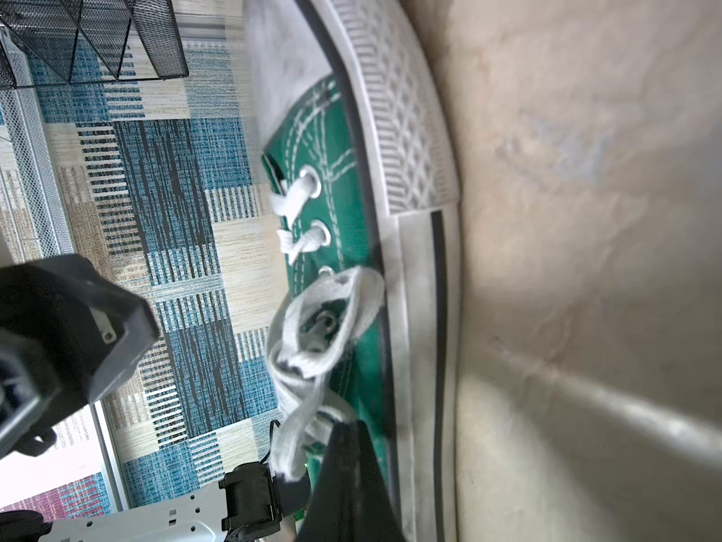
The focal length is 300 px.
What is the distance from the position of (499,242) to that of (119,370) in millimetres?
144

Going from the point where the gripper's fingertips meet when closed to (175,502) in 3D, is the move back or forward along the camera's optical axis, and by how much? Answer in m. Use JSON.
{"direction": "forward", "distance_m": 0.314}

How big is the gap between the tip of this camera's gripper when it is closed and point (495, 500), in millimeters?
51

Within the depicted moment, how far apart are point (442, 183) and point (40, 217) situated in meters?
0.77

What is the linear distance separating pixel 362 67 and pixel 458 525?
0.501 feet

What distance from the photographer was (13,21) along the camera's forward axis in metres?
0.45

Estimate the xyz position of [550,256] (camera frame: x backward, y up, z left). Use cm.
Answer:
(-6.6, 0.3, -4.0)

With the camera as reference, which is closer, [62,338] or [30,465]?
[62,338]

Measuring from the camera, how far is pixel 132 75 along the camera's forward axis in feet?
1.93

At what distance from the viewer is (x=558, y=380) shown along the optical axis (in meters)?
0.07

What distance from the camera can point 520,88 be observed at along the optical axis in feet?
0.21

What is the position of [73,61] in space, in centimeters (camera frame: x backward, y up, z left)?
(-48.9, 33.1, 48.6)

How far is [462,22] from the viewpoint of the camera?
2.92 inches

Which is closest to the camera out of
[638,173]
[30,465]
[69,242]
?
[638,173]

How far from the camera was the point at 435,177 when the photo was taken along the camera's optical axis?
0.08m

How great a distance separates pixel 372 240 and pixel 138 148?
2.419 ft

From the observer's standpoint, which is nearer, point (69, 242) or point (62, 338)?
point (62, 338)

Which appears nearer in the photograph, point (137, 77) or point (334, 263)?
point (334, 263)

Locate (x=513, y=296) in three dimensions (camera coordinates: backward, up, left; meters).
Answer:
(-0.077, -0.006, -0.037)

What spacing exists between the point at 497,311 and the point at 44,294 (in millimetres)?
181

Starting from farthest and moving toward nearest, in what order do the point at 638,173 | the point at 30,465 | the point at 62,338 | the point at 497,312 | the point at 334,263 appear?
1. the point at 30,465
2. the point at 62,338
3. the point at 334,263
4. the point at 497,312
5. the point at 638,173

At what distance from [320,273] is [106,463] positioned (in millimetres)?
861

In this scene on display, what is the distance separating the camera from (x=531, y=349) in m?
0.07

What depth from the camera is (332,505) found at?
6.4 centimetres

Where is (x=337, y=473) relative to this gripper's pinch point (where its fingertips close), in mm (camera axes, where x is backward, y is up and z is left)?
(23, 5, 1)

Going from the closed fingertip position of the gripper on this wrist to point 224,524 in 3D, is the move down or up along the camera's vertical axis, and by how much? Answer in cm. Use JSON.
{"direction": "down", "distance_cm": 26.4}

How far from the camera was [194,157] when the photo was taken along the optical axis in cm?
65.0
